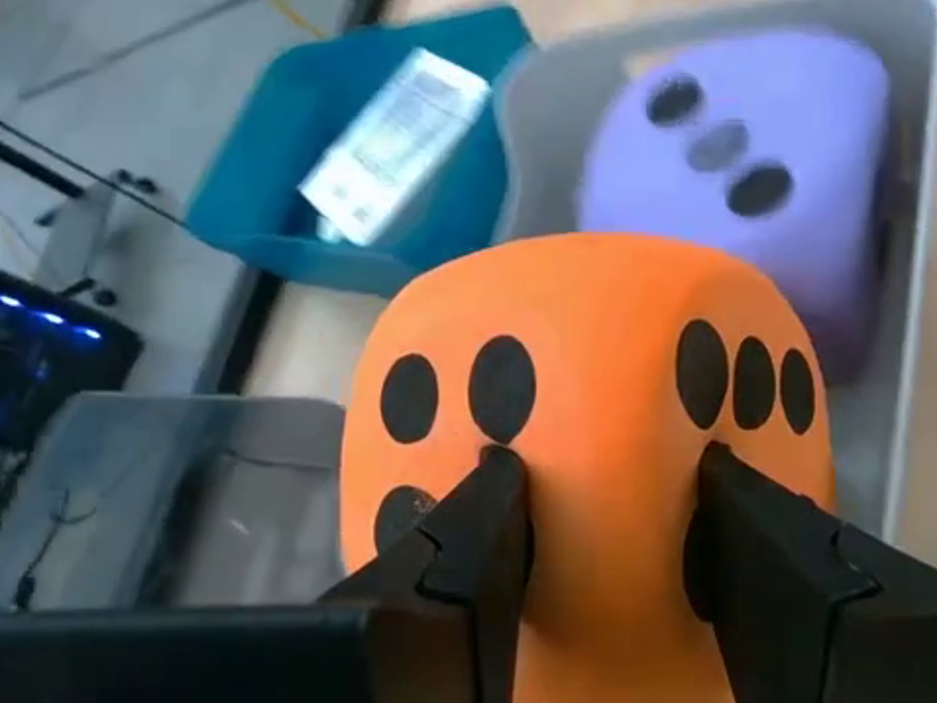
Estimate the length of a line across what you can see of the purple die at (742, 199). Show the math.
Actual size ≈ 7.8 cm
Opposite edges: (582, 189), (875, 208)
Apparent size = √((875 - 582)² + (208 - 189)²) = 294 px
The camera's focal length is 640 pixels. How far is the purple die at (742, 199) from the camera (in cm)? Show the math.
Depth = focal length × actual size / apparent size = 640 × 7.8 / 294 = 17.0 cm
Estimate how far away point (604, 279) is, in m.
0.096
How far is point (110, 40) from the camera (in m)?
3.530
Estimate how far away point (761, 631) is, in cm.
7.4
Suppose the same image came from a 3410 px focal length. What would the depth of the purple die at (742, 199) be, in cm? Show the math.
Depth = focal length × actual size / apparent size = 3410 × 7.8 / 294 = 90.5 cm
